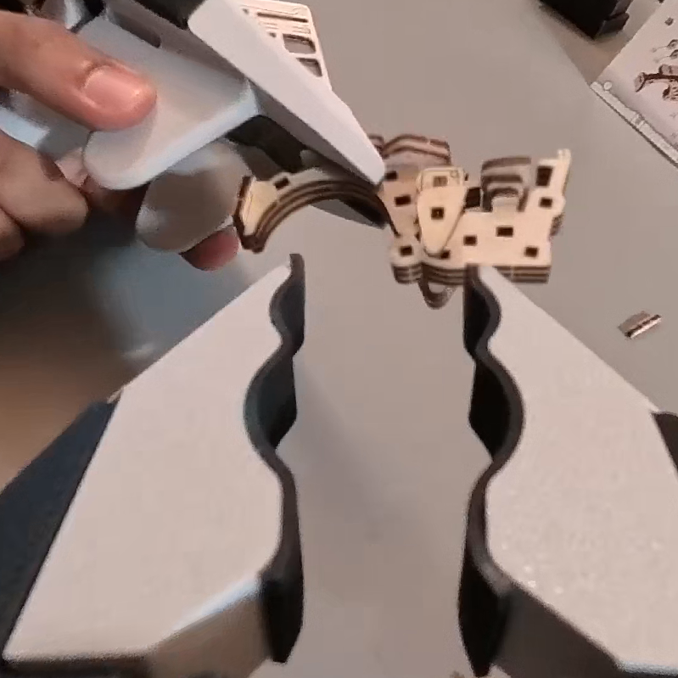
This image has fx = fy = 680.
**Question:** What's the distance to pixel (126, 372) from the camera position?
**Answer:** about 233 mm

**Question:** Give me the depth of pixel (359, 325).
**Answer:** about 264 mm

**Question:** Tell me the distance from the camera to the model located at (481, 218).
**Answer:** about 168 mm

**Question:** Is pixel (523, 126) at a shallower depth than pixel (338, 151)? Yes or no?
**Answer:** no

